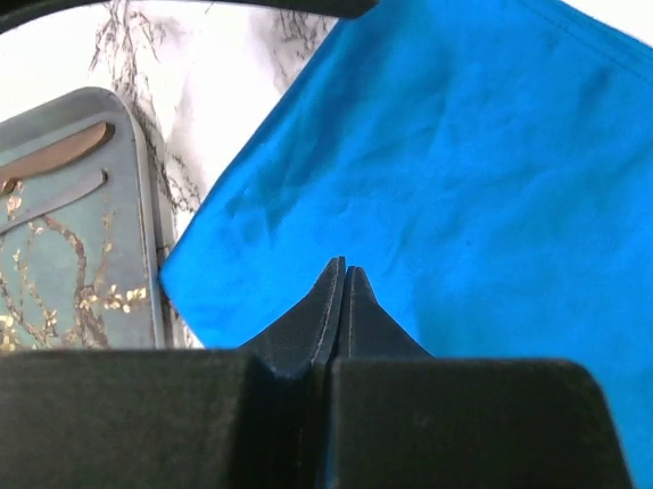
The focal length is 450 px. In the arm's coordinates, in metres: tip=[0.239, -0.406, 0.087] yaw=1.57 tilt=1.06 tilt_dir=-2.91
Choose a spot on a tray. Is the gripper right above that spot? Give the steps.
Tray: at (80, 289)
Spot straight below the gripper: (405, 279)
Error right in the image ~ -0.212 m
Error up in the image ~ -0.004 m
Image right, in the arm's axes = (cos(yaw), sin(yaw)) = (cos(1.57), sin(1.57)) = (0.001, 1.000)
Image up, in the arm's axes = (-sin(yaw), cos(yaw)) = (-1.000, 0.001)
Move = error right * image right + error up * image up = -0.212 * (0.001, 1.000) + (-0.004) * (-1.000, 0.001) = (0.004, -0.212) m
Goal = tip + move = (0.239, -0.406) + (0.004, -0.212) = (0.243, -0.618) m
Distance to move = sqrt(0.004**2 + (-0.212)**2) = 0.212 m
Lined up (within 0.02 m)? 0.212 >= 0.02, so no
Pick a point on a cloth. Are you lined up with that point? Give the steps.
Cloth: at (517, 167)
Spot straight below the gripper: (405, 279)
Error right in the image ~ 0.051 m
Error up in the image ~ 0.047 m
Image right, in the arm's axes = (cos(yaw), sin(yaw)) = (cos(1.57), sin(1.57)) = (0.001, 1.000)
Image up, in the arm's axes = (-sin(yaw), cos(yaw)) = (-1.000, 0.001)
Move = error right * image right + error up * image up = 0.051 * (0.001, 1.000) + 0.047 * (-1.000, 0.001) = (-0.047, 0.051) m
Goal = tip + move = (0.239, -0.406) + (-0.047, 0.051) = (0.192, -0.355) m
Distance to move = sqrt((-0.047)**2 + 0.051**2) = 0.069 m
Lined up (within 0.02 m)? 0.069 >= 0.02, so no
